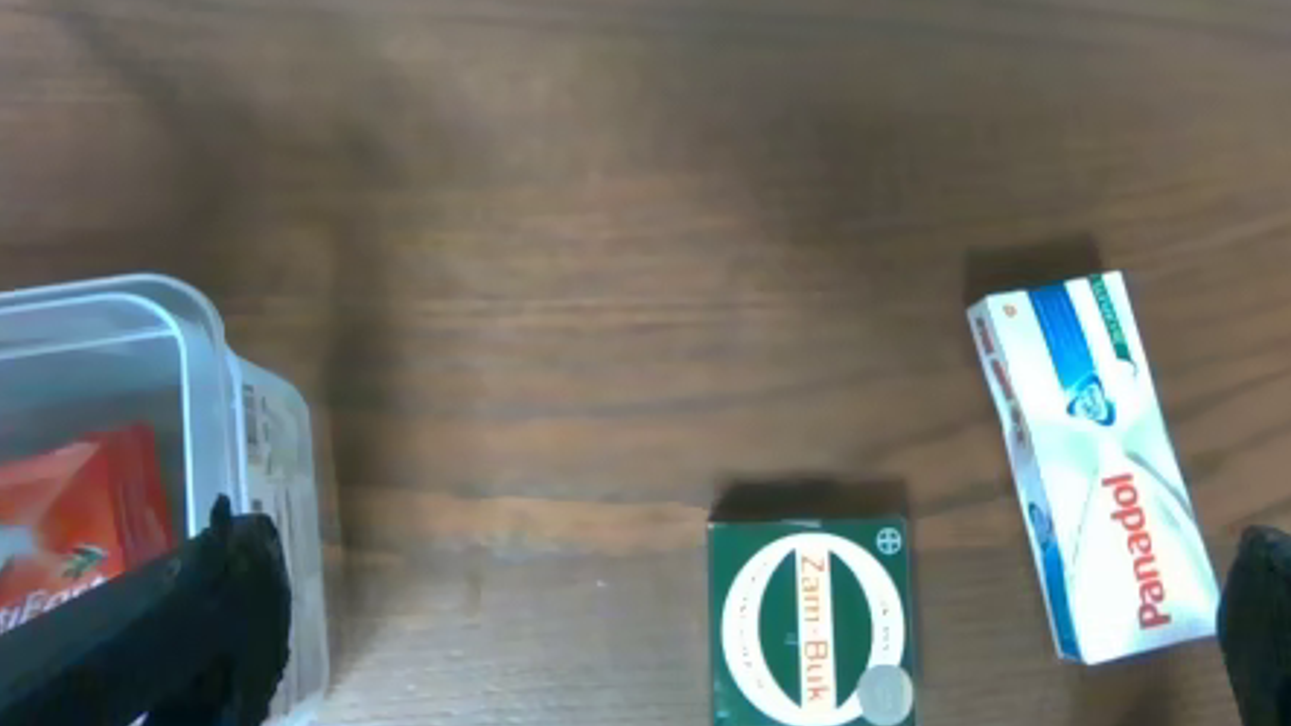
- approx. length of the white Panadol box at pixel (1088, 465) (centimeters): 11.7
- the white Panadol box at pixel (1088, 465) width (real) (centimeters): 5.2
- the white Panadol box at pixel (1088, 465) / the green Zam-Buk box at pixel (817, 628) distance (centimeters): 10.1
